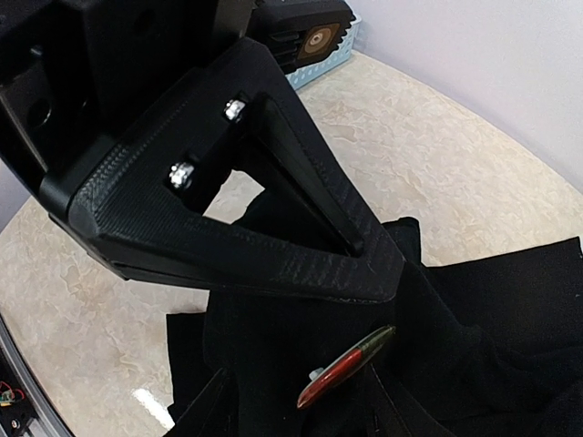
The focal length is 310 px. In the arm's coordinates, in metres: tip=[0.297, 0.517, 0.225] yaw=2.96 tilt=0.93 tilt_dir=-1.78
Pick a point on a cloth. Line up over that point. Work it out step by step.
Cloth: at (485, 361)
Where the gripper would land: (292, 375)
Offset right in the picture ~ 0.206 m
Offset up in the picture ~ -0.011 m (as if seen from straight overhead; perspective puts the point's pixel above the landing spot)
Picture right, in the arm's axes = (cos(yaw), sin(yaw)) = (cos(2.96), sin(2.96)) = (-0.984, 0.181)
Picture up, in the arm's axes = (-sin(yaw), cos(yaw)) = (-0.181, -0.984)
Move = offset right * picture right + offset up * picture up = 0.206 * (-0.984, 0.181) + (-0.011) * (-0.181, -0.984) = (-0.201, 0.048) m
Goal = tip + move = (0.297, 0.517) + (-0.201, 0.048) = (0.096, 0.565) m
Distance to move = sqrt((-0.201)**2 + 0.048**2) = 0.207 m
Lined up before the move (within 0.02 m)? 0.207 >= 0.02, so no
